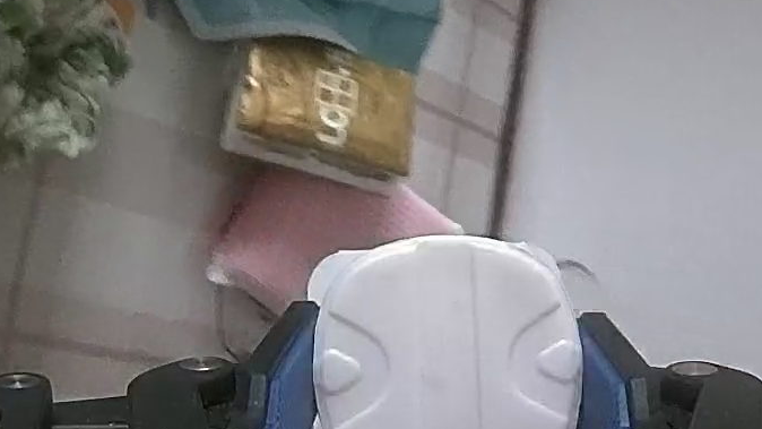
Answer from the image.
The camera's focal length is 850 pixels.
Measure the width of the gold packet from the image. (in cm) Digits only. 5.1
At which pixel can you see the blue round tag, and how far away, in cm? blue round tag not visible
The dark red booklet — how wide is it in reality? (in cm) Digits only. not in the image
